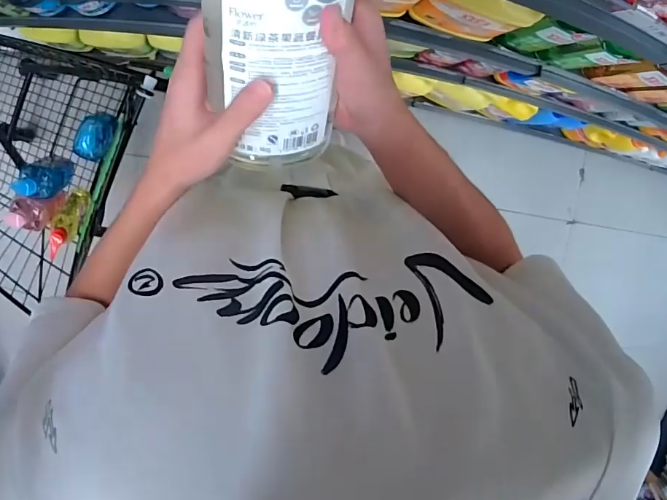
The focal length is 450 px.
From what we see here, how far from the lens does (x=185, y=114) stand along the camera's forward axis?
11.15 inches

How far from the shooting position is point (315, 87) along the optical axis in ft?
0.915

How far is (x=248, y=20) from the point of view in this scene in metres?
0.225

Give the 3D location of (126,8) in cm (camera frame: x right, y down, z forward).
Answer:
(-43.2, -51.2, 78.1)

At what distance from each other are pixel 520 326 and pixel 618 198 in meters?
1.882

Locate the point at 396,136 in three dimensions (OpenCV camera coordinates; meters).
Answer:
(0.049, -0.084, 0.331)

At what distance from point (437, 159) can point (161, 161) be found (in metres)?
0.216

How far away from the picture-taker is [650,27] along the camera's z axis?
0.341 m

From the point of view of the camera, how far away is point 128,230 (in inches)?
12.97

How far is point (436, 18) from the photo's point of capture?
567 millimetres

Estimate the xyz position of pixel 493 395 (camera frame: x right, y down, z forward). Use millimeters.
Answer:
(81, 73, 206)

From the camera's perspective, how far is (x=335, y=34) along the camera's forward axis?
233 mm

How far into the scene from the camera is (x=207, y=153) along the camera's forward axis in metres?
0.286

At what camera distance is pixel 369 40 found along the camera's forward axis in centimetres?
27.4
